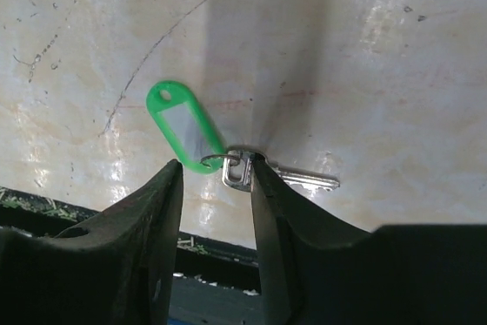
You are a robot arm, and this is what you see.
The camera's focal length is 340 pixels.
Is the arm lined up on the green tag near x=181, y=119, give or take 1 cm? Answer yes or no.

no

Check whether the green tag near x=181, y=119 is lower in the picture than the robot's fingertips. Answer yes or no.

no

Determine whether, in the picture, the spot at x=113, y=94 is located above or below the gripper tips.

above

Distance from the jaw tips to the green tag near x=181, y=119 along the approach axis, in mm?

16

